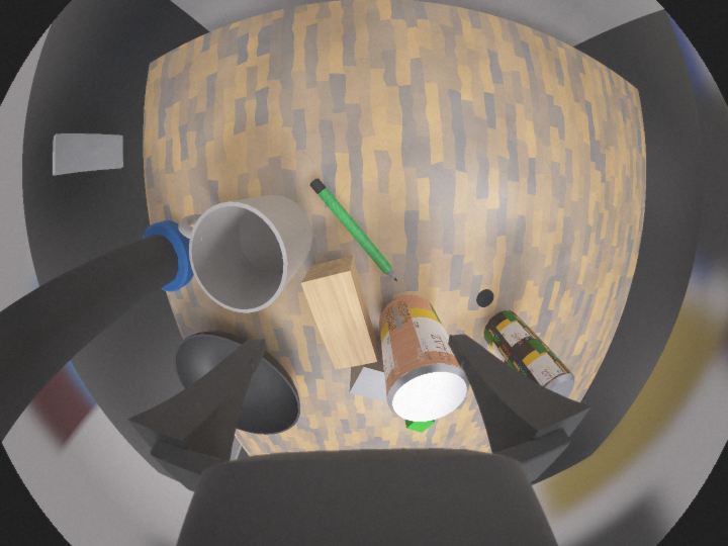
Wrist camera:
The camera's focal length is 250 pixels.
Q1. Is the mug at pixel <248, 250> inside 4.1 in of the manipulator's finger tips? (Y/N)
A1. N.

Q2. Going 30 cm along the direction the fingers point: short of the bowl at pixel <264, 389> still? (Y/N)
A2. N.

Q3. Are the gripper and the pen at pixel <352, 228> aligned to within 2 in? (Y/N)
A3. Y.

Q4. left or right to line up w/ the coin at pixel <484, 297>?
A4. right

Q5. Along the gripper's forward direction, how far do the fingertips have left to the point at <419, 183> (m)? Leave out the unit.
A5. 0.155

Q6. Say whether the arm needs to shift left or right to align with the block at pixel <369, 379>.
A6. right

